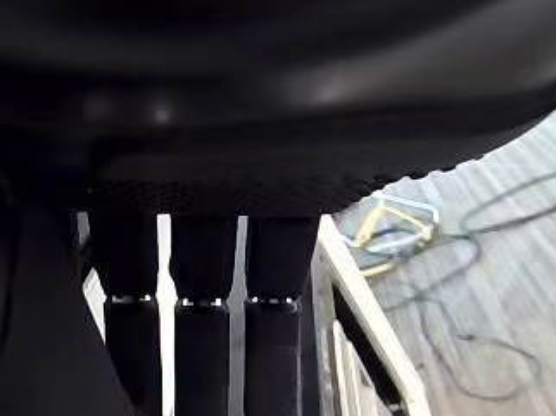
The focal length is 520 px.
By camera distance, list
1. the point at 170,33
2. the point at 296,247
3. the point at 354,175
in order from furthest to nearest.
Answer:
1. the point at 296,247
2. the point at 354,175
3. the point at 170,33

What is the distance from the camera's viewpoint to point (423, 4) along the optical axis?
56 mm

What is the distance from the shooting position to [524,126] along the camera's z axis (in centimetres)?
7.3

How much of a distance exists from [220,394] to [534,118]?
0.311ft

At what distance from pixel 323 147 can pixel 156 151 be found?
0.020 meters

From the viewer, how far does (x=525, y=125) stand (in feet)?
0.240

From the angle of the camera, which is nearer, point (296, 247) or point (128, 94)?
point (128, 94)

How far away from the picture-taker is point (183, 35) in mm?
52

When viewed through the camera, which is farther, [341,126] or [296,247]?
[296,247]

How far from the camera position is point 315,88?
0.059 metres

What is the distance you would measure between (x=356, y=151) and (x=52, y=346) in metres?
0.045

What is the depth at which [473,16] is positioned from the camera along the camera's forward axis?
58 millimetres

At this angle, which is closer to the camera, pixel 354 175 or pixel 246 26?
pixel 246 26

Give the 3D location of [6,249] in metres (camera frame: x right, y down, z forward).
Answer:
(-0.031, 0.005, 0.056)

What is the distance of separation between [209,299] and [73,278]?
6.1 cm

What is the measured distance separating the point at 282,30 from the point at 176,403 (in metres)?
0.105

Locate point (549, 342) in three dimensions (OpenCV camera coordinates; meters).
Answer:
(0.403, 0.207, 0.848)

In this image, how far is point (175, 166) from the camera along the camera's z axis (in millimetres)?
65

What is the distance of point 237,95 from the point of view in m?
0.057

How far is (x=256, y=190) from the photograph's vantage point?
8.1cm

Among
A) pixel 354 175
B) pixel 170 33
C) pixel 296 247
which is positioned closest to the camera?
pixel 170 33

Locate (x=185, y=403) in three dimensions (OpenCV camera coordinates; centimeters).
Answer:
(-2.4, 5.0, 12.8)
